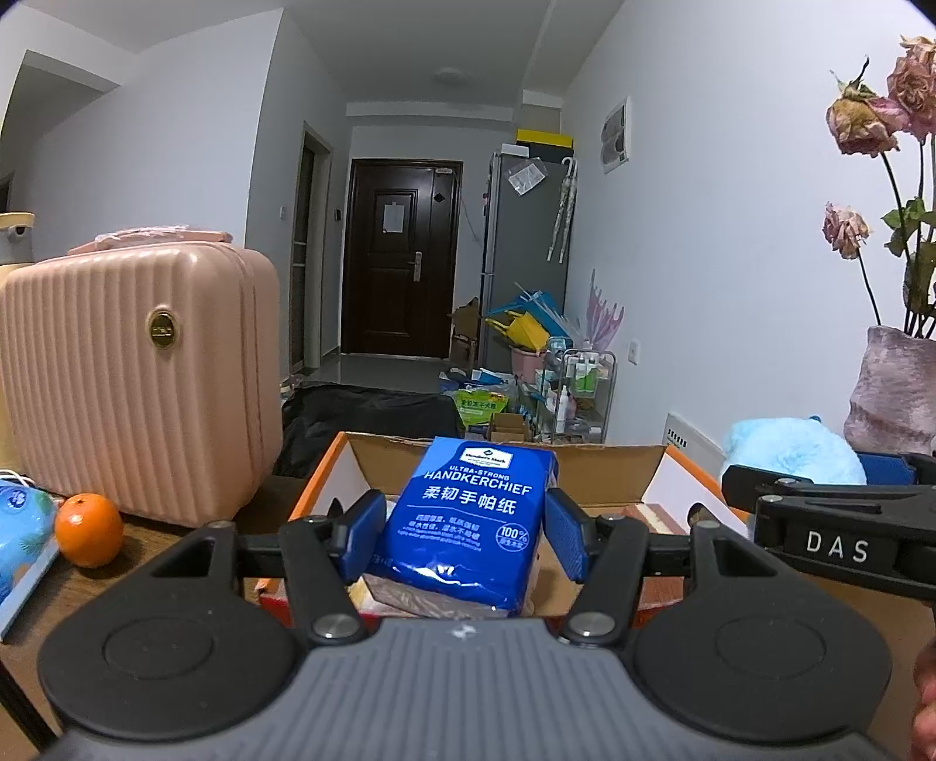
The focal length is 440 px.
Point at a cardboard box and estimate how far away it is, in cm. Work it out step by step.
Position in the image: (505, 426)
Edges: (488, 427), (528, 427)
Size in the image = 528 - 488 = 40 px
Actual size: about 19.4 cm
Depth = focal length * actual size / size in the image = 440 * 19.4 / 40 = 213.4 cm
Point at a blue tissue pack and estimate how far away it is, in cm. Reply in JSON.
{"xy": [460, 535], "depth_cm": 13.2}
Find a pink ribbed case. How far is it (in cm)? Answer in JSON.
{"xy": [151, 410], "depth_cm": 26.9}
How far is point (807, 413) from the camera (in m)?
0.713
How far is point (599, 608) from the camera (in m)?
0.065
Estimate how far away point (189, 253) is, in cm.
24.9
